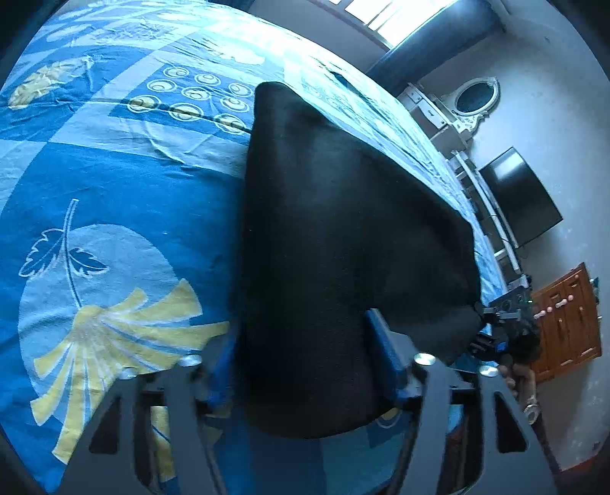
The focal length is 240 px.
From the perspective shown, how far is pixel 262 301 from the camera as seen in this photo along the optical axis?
0.10m

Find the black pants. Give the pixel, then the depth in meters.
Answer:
(343, 248), 0.120 meters

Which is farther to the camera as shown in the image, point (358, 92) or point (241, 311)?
point (358, 92)

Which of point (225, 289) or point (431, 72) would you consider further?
point (431, 72)

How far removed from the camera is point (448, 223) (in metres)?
0.22

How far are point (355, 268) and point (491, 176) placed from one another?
226.7 cm

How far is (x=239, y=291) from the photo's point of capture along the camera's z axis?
0.413 feet

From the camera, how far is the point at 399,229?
165 mm

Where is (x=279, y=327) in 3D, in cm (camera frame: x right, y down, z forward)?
(-1.1, 3.1, 9.2)

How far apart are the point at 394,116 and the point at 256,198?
89.9cm

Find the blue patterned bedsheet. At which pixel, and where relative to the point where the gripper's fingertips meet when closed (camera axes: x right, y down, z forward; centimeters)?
[114,190], offset (-11.7, -7.3, -2.8)

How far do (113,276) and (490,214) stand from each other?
208.7 centimetres

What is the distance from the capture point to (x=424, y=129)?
2023 millimetres

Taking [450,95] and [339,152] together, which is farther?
[450,95]

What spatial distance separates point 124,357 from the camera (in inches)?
2.92

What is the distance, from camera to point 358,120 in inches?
16.81

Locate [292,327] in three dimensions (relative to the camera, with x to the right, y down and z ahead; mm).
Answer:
(-5, 30, 92)

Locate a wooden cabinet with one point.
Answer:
[567, 320]

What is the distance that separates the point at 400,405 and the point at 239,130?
0.23m

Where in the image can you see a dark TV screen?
(522, 198)

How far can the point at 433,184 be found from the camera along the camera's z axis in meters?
0.54
